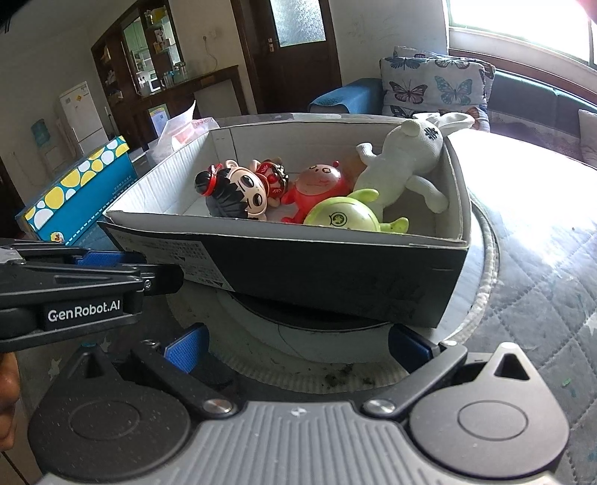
At what distance from the camera does the spot at pixel column 229, row 156 appear?
roughly 13.2 inches

Determine the distance from the spot at pixel column 525, row 257 to the spot at pixel column 261, row 141.
roughly 11.9 inches

Which is further off, the spot at pixel column 414, row 36 or the spot at pixel column 196, row 107?
the spot at pixel column 196, row 107

What's the depth of the spot at pixel column 407, row 332 in this frame?
roughly 4.5 inches

Tell me how far into the scene the spot at pixel column 525, row 257 sits, measured from the camera.
roughly 6.9 inches

